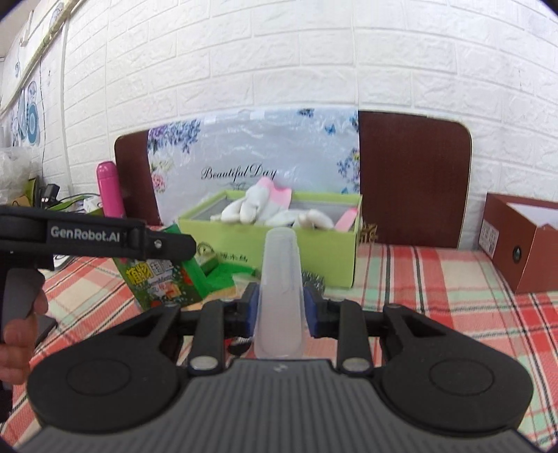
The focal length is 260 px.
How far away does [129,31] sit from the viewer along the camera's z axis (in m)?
0.473

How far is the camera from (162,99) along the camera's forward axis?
52.7 centimetres

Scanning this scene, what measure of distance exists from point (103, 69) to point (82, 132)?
0.238 meters

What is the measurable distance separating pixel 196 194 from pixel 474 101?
2.008 ft

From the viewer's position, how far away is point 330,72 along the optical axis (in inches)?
15.94

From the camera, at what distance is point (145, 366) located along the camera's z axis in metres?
0.050

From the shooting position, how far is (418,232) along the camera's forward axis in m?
0.436

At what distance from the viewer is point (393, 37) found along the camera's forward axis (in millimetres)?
341

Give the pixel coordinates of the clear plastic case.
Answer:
(281,286)

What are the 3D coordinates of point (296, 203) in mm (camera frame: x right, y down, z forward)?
(31, -44, 483)

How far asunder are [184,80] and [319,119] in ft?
1.080

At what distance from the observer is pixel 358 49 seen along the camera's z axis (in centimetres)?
37.2

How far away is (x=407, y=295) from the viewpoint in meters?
0.317

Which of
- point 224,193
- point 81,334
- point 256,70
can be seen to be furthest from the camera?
point 224,193

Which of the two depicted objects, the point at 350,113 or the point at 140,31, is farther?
the point at 140,31

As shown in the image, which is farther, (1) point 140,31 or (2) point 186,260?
(1) point 140,31

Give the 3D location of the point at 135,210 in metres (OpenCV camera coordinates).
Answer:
(-0.410, -0.047, 0.655)
